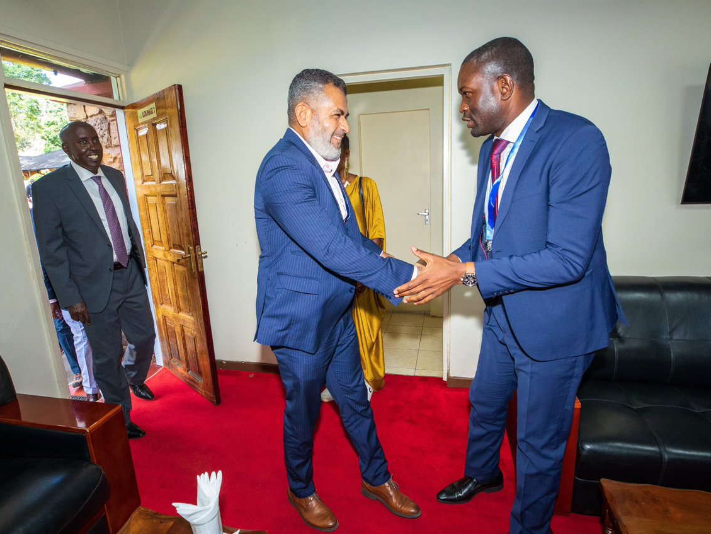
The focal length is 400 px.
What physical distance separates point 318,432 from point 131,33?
320 centimetres

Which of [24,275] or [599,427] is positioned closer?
[599,427]

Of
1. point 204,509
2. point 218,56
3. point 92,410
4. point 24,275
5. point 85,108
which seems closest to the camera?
point 204,509

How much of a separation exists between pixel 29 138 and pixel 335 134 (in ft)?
14.0

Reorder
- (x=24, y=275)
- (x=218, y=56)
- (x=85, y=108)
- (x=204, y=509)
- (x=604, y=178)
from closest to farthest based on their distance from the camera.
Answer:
(x=204, y=509) < (x=604, y=178) < (x=24, y=275) < (x=218, y=56) < (x=85, y=108)

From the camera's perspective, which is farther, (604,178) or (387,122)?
(387,122)

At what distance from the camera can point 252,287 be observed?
319cm

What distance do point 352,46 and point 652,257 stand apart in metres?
2.34

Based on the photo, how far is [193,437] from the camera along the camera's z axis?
248 cm

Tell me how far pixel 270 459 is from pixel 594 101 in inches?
111

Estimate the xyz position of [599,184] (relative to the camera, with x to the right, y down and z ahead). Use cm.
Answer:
(79, -27, 131)

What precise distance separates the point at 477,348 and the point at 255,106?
2.35 m

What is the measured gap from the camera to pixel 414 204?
171 inches

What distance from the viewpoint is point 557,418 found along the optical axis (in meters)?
1.52

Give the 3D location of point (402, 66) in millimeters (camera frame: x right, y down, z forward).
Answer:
(304, -1309, 2638)

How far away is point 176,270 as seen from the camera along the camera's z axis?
2.88 m

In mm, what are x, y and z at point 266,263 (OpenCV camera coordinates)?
(-359, -12, 1626)

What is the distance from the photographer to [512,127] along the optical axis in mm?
1523

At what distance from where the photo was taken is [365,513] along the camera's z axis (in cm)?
187

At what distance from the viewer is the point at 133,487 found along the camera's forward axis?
177 cm

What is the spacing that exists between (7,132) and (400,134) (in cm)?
321

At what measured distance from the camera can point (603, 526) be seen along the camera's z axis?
4.48ft
